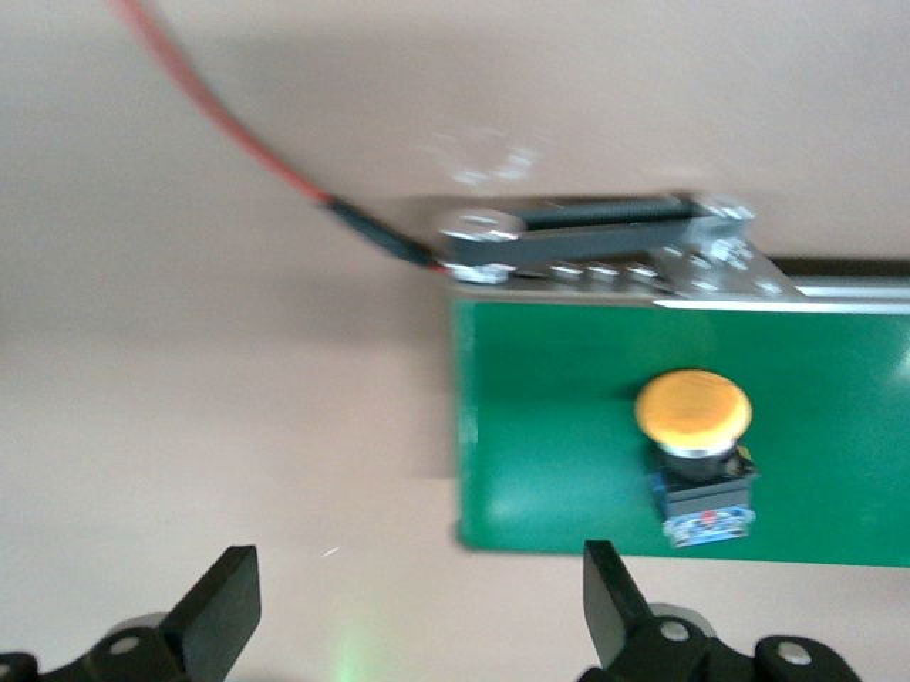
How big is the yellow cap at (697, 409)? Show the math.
Real size ≈ 4.4 cm
Edges: (636, 409), (750, 409)
Size in the image = 750 - 636 = 114 px
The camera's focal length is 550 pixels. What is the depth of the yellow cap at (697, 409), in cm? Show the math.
Distance from the camera = focal length * real size / size in the image = 550 * 4.4 / 114 = 21.2 cm
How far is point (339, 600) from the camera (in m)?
0.45
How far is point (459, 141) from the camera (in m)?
0.24
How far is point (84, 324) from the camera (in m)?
0.31
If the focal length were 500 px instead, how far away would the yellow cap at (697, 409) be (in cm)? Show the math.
Distance from the camera = focal length * real size / size in the image = 500 * 4.4 / 114 = 19.3 cm
